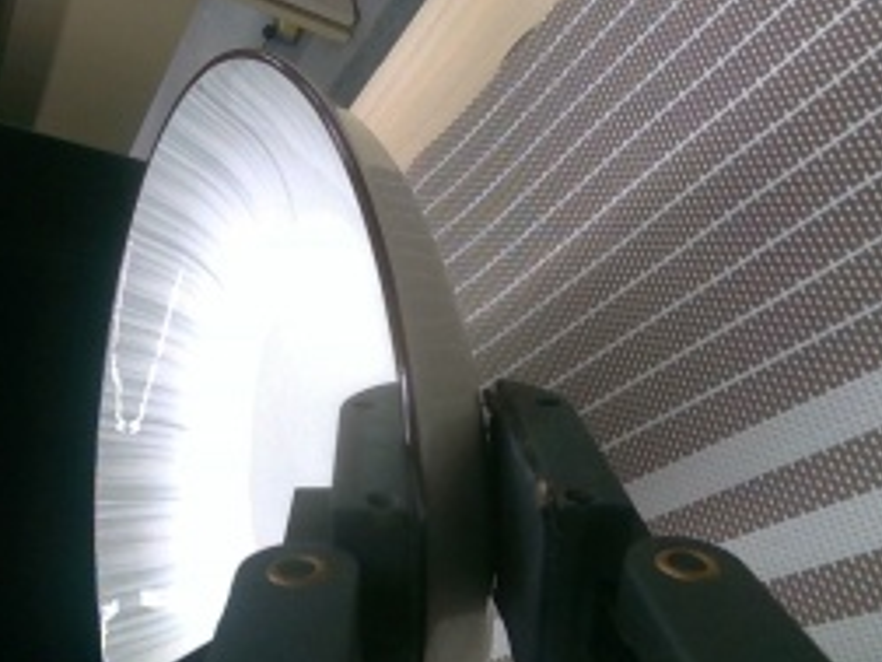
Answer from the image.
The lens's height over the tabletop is eighteen centimetres.
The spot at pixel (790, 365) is zero centimetres above the tabletop.
